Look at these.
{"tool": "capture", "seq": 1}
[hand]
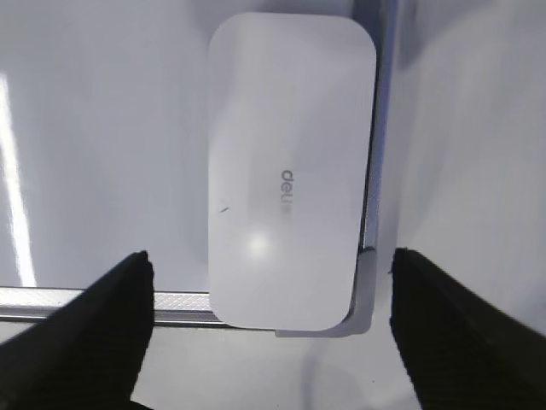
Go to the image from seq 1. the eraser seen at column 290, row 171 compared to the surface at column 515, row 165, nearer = the eraser seen at column 290, row 171
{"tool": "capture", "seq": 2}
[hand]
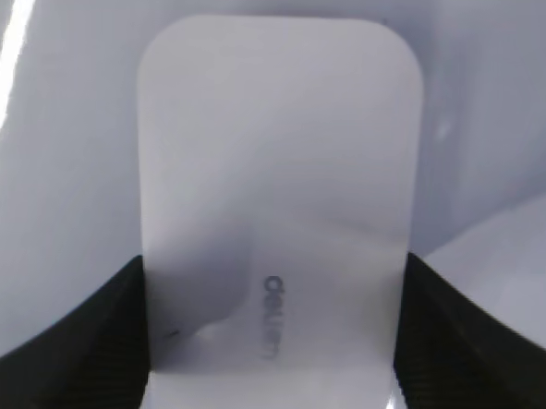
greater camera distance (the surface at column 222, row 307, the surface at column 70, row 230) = the surface at column 70, row 230
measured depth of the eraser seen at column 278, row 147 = 9.8 cm
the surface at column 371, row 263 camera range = 10.5 cm
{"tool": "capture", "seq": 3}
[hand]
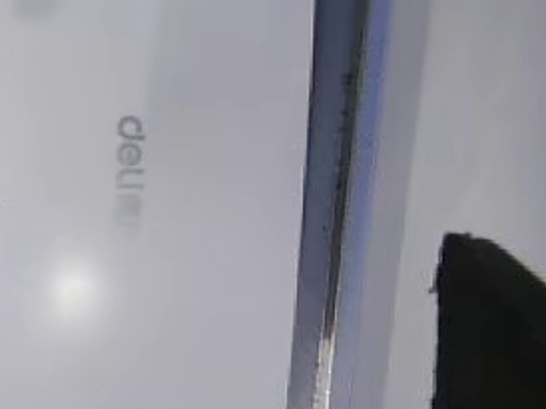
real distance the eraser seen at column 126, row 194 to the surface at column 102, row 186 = 0.5 cm
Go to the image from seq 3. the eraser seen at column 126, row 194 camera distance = 18.2 cm
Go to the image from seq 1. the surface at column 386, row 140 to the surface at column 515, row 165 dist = 6.4 cm
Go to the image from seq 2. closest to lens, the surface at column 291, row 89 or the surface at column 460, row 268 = the surface at column 291, row 89
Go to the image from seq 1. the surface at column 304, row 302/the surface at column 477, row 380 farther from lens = the surface at column 304, row 302
